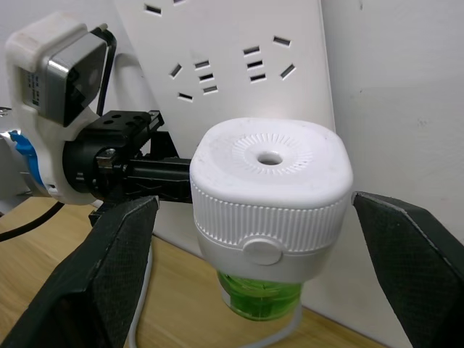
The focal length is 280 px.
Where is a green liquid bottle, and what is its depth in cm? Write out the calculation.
Location: (257, 300)
Edges: (222, 294), (295, 305)
Apparent size = √((295 - 222)² + (305 - 294)²) = 74 px
Actual size ≈ 3.8 cm
Distance = focal length × actual size / apparent size = 280 × 3.8 / 74 = 14.4 cm
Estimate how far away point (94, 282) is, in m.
0.06
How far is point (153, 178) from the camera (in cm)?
15.6
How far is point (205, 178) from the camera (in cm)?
9.0
